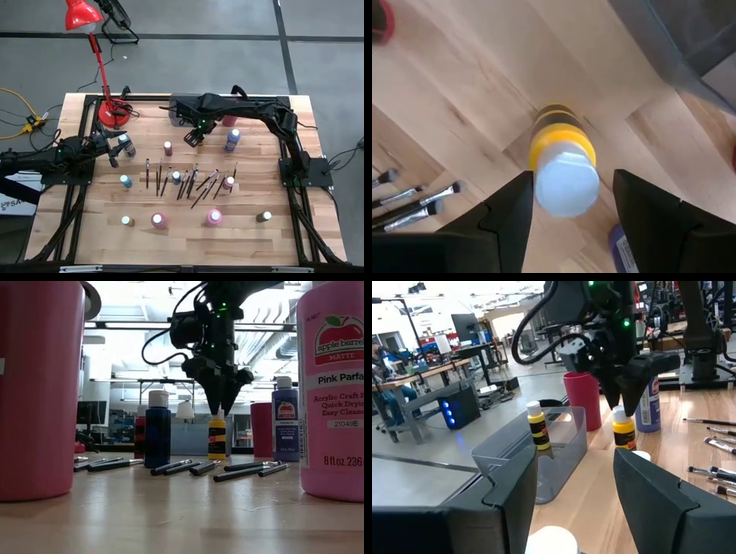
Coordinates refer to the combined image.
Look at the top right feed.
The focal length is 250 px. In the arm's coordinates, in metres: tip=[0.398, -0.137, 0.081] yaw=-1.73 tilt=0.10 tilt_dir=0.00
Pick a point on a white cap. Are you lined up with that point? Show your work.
White cap: at (565, 178)
Going straight down, the gripper lands at: (578, 178)
Offset right in the image ≈ -0.006 m
Offset up in the image ≈ 0.005 m
Image right, in the arm's axes = (cos(yaw), sin(yaw)) = (cos(-1.73), sin(-1.73)) = (-0.159, -0.987)
Image up, in the arm's axes = (-sin(yaw), cos(yaw)) = (0.987, -0.159)
Move = offset right × image right + offset up × image up = -0.006 × (-0.159, -0.987) + 0.005 × (0.987, -0.159) = (0.006, 0.005) m
Goal = tip + move = (0.398, -0.137) + (0.006, 0.005) = (0.404, -0.132) m
Length of the move = √(0.006² + 0.005²) = 0.008 m
Lined up (within 0.02 m)? 0.008 < 0.02, so yes
